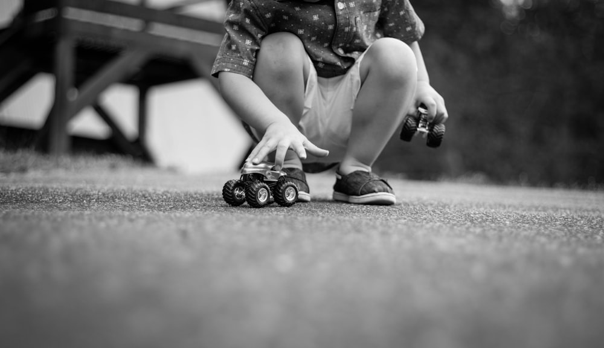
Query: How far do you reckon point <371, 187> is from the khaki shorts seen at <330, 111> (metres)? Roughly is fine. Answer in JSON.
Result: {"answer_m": 0.2}
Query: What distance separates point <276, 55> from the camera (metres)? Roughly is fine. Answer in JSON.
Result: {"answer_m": 1.4}
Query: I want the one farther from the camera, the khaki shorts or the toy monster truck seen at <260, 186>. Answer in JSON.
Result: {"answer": "khaki shorts"}
